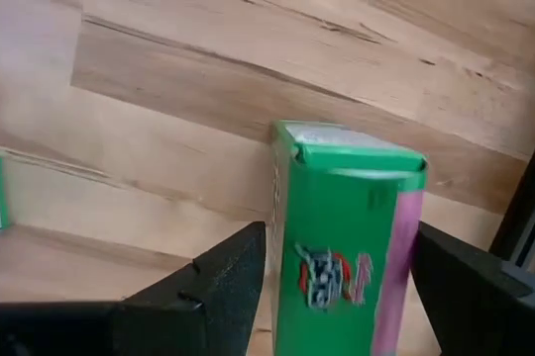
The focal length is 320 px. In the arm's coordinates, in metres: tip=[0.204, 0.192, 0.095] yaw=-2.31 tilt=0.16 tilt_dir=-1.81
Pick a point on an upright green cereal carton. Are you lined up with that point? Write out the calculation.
Upright green cereal carton: at (348, 248)
Going straight down, the gripper lands at: (340, 233)
Gap right in the image: about -0.003 m
Gap up in the image: about 0.004 m
Image right, in the arm's axes = (cos(yaw), sin(yaw)) = (cos(-2.31), sin(-2.31)) = (-0.674, -0.739)
Image up, in the arm's axes = (-sin(yaw), cos(yaw)) = (0.739, -0.674)
Move = gap right * image right + gap up * image up = -0.003 * (-0.674, -0.739) + 0.004 * (0.739, -0.674) = (0.005, 0.000) m
Goal = tip + move = (0.204, 0.192) + (0.005, 0.000) = (0.209, 0.192) m
Length of the move = sqrt(0.005^2 + 0.000^2) = 0.005 m
Lined up (within 0.02 m)? 0.005 < 0.02, so yes
